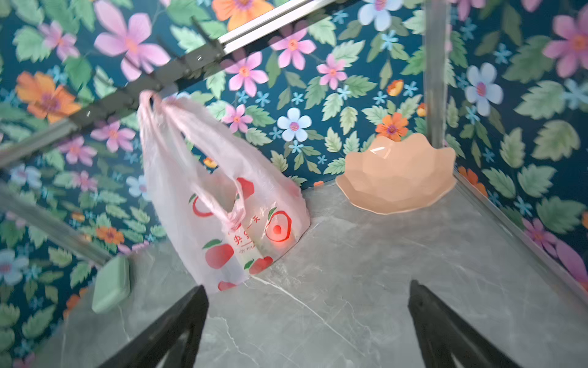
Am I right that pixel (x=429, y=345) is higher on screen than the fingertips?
No.
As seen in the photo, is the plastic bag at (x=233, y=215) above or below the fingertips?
In the photo, the plastic bag at (x=233, y=215) is above the fingertips.
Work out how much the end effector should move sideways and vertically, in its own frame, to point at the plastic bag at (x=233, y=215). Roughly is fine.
Move 13 centimeters left and 14 centimeters down.
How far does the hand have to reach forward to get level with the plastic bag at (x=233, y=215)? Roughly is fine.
Around 25 centimeters to go.
